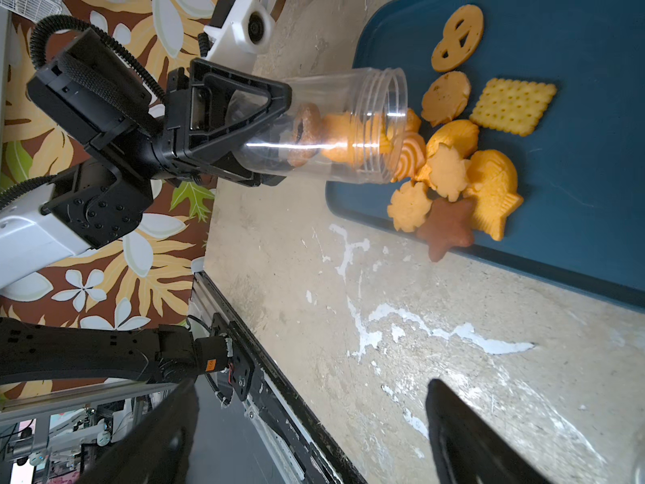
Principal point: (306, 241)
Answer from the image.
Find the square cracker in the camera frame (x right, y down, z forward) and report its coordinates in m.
[0.148, -0.093, 0.197]
